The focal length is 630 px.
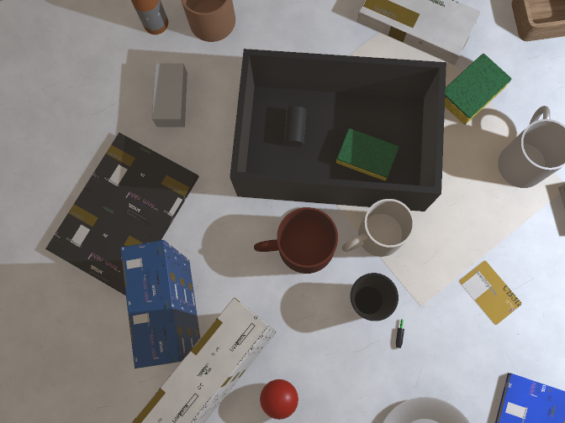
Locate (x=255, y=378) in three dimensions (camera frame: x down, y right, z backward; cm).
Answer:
(25.5, -4.2, -96.2)

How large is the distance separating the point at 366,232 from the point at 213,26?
0.423 meters

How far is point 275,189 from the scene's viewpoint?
3.115ft

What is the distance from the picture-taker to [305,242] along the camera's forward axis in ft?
3.278

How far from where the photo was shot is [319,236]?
3.284 ft

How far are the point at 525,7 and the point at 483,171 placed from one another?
274 millimetres

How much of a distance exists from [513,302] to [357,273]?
0.241 meters

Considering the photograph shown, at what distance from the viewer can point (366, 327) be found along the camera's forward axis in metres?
0.974

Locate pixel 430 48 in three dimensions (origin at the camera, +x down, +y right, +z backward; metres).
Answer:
(-0.269, 0.244, -1.044)

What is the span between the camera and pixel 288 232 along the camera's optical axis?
3.291 feet

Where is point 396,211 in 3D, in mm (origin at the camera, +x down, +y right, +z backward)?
(-1, 172, -960)

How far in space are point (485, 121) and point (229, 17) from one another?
452 mm

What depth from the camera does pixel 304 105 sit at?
3.437ft

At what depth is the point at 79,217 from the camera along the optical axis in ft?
3.307

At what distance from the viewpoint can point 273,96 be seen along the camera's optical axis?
1052 millimetres

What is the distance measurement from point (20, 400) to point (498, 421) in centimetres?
71.8

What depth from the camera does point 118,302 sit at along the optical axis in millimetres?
990

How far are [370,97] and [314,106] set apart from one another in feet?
0.309
